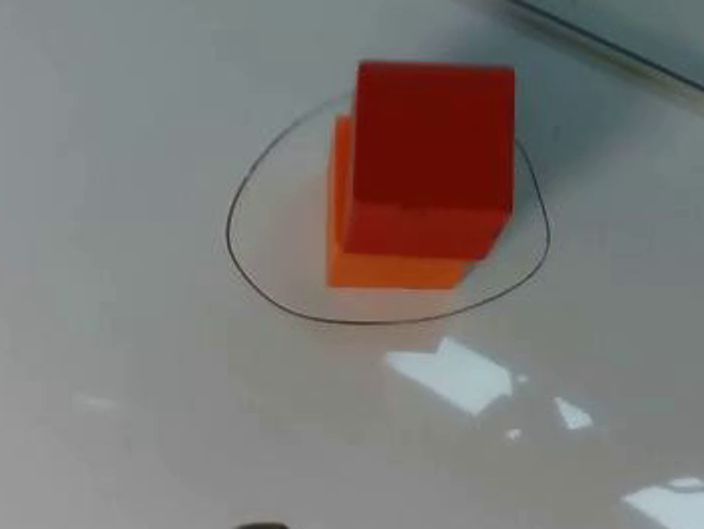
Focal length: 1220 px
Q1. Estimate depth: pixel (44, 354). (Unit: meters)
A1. 0.444

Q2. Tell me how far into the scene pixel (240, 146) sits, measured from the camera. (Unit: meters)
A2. 0.500

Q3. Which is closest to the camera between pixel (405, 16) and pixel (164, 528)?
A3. pixel (164, 528)

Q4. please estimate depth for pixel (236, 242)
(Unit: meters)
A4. 0.472

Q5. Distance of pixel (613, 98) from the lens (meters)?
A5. 0.519

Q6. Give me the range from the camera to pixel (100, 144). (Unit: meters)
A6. 0.500

